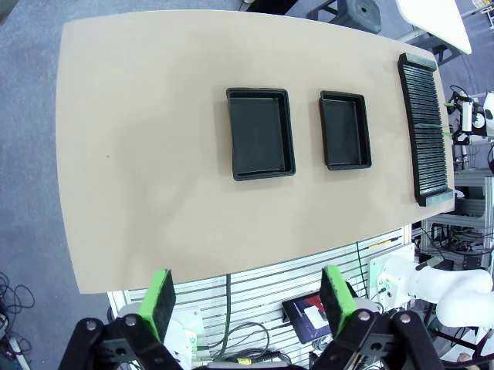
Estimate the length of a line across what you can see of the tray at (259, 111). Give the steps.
Real size ≈ 12.7 cm
Edges: (231, 134), (290, 129)
Size in the image = sqrt((290 - 231)^2 + (134 - 129)^2) = 59 px
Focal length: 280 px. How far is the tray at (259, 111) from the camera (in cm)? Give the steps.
Depth = focal length * real size / size in the image = 280 * 12.7 / 59 = 60.3 cm
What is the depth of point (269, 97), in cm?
59.6
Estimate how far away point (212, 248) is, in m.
0.570
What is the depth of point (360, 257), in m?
0.860
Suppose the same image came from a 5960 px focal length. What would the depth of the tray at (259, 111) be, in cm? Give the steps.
Depth = focal length * real size / size in the image = 5960 * 12.7 / 59 = 1282.9 cm
